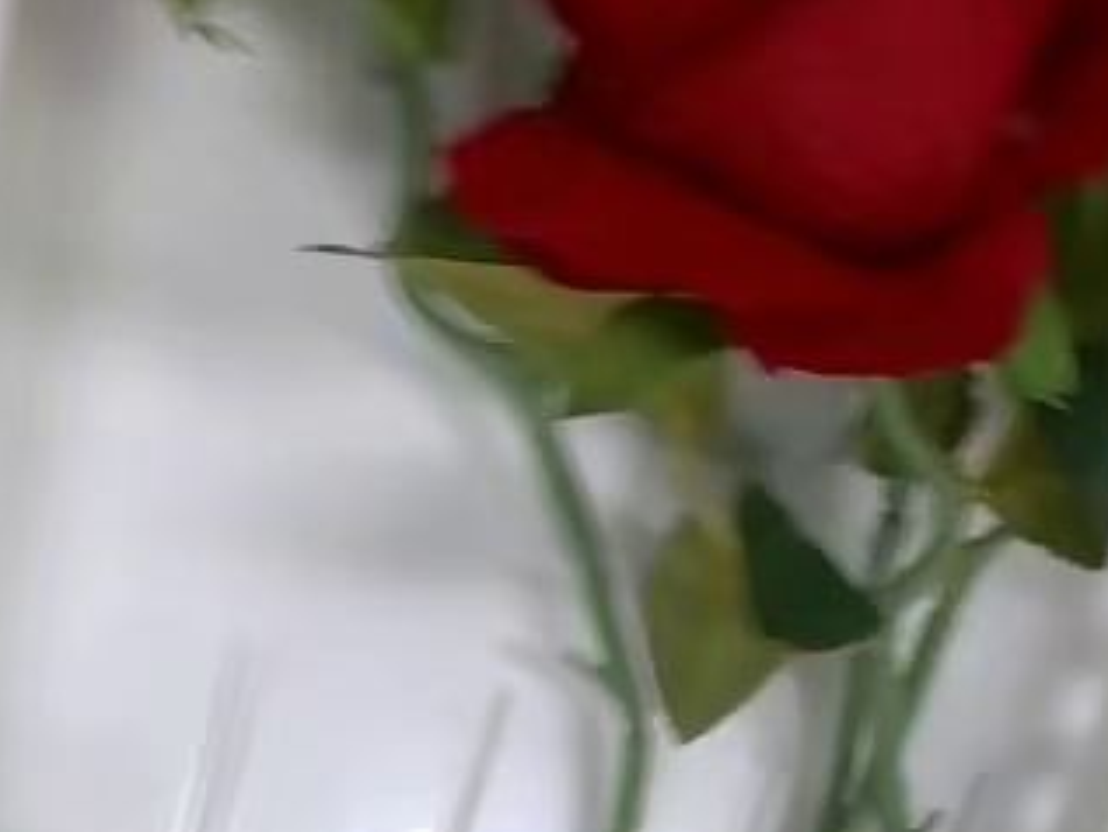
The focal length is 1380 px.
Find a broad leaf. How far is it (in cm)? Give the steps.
Pixel: (704, 651)
Opposite edges: (664, 544), (737, 707)
Size in pixels = √((737 − 664)² + (707 − 544)²) = 179 px
Actual size ≈ 3.4 cm
Distance = focal length × actual size / size in pixels = 1380 × 3.4 / 179 = 26.2 cm
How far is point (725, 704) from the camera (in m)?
0.263
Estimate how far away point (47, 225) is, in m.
0.232
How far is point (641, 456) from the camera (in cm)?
26.0
